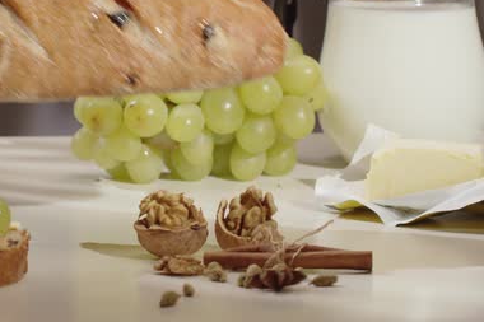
**Measure longest side of the cinnamon stick at x=296, y=262. Use mm. No need to be exact. Answer in JSON.**
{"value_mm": 76}

**Grasp planning: width of the cracked walnut shell at x=171, y=224 in mm? No need to be exact. Answer in JSON.**
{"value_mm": 33}

**For my lab report, what is the width of the walnut kernel at x=247, y=220 in mm? No need to be exact. Answer in JSON.**
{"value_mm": 31}

**Work out how far the cinnamon stick at x=296, y=262 is from the walnut kernel at x=247, y=220. Use mm. No need to be exact. Answer in JSON.**
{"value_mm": 52}

**Which of these is closer to the viewer: the bunch of green grapes or the cracked walnut shell at x=171, y=224? Answer in JSON.**
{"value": "cracked walnut shell"}

